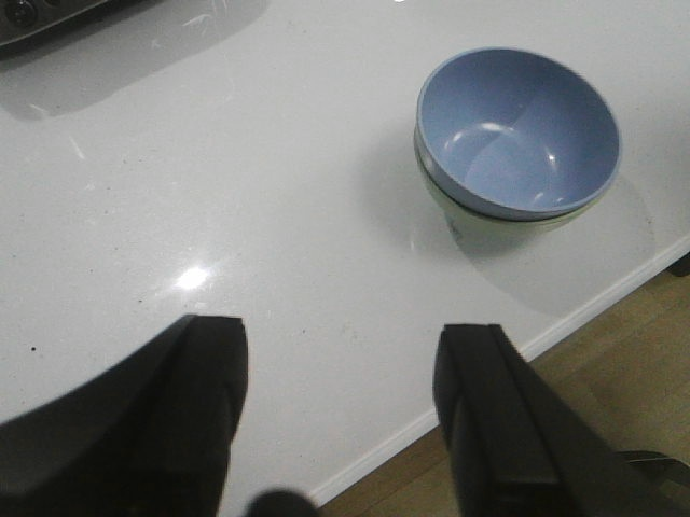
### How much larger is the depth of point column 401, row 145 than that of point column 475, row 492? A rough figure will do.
35 centimetres.

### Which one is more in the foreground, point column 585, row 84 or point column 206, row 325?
Point column 206, row 325 is the nearer one.

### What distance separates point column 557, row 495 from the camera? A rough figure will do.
Somewhere near 7 centimetres.

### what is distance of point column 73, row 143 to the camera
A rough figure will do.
Looks like 47 centimetres.

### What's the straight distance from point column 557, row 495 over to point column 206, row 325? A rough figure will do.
That's roughly 7 centimetres.

